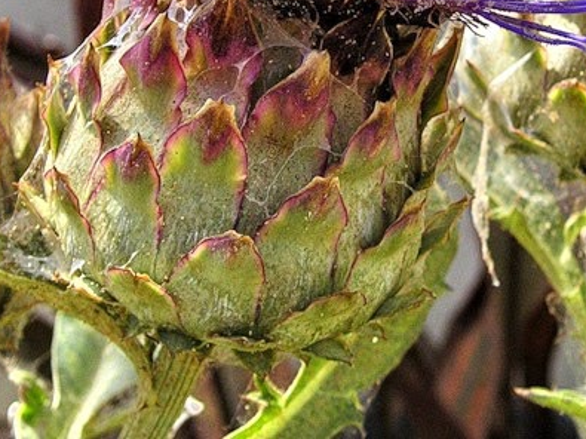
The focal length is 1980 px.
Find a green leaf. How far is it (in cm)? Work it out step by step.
Position in the image: (515, 196)
Edges: (459, 74), (583, 329)
Span in pixels = √((583 - 459)² + (329 - 74)²) = 284 px
True span ≈ 6.4 cm
Depth = focal length × true span / span in pixels = 1980 × 6.4 / 284 = 44.6 cm
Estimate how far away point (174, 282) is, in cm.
33.8
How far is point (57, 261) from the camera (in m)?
0.35
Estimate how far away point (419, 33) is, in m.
0.36
